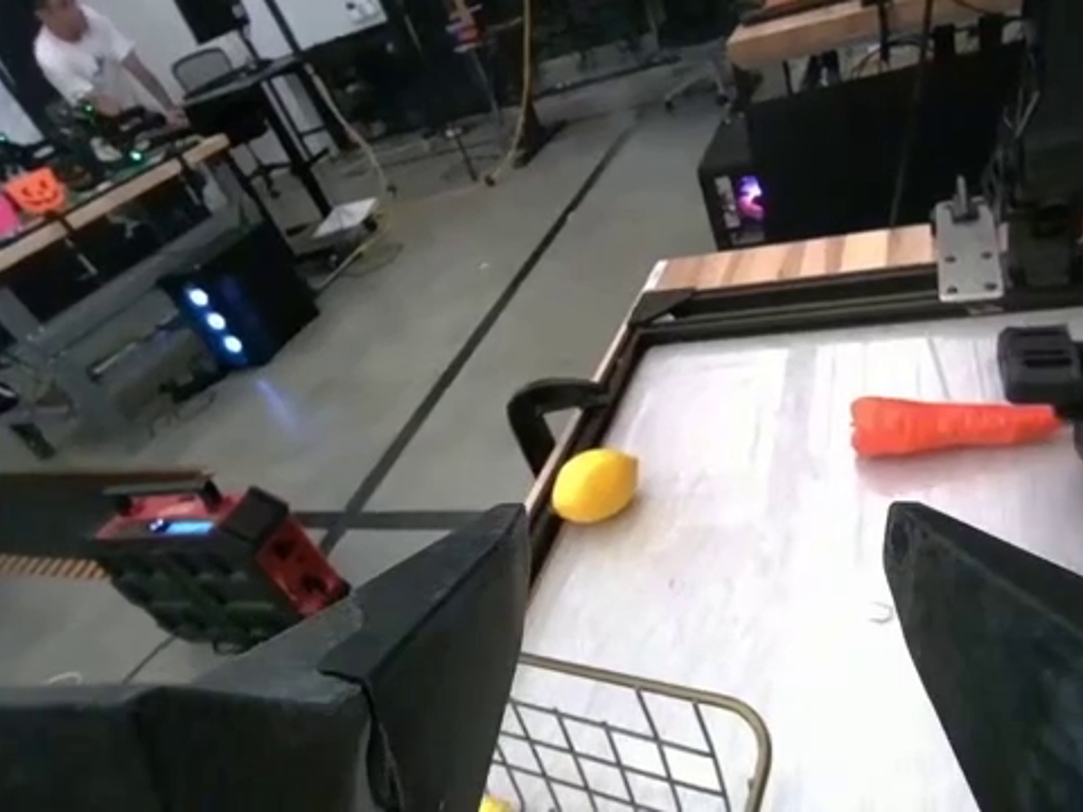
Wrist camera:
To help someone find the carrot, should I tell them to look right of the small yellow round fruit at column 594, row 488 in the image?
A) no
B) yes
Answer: B)
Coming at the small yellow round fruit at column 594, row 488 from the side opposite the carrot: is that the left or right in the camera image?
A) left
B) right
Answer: A)
